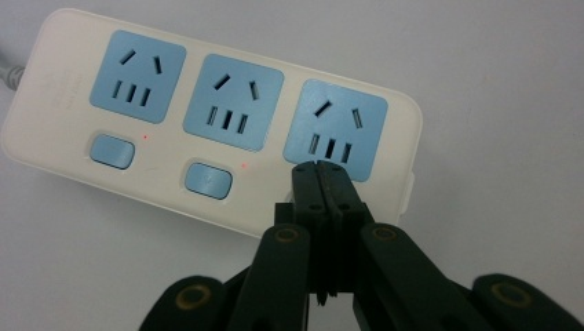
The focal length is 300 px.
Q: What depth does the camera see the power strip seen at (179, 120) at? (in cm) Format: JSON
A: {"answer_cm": 12.1}
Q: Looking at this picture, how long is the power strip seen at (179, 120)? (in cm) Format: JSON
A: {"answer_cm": 16.8}
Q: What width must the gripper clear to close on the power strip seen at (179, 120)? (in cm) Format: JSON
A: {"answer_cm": 7.0}
